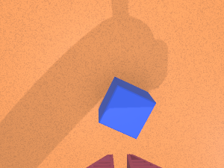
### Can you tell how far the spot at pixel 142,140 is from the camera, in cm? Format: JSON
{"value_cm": 33.3}

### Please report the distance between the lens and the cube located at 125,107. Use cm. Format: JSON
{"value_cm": 26.7}

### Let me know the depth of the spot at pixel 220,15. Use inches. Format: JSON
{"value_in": 11.7}

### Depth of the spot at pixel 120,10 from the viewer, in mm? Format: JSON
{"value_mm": 289}

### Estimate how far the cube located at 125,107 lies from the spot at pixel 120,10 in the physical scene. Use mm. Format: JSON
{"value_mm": 121}

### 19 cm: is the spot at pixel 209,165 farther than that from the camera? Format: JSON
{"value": true}

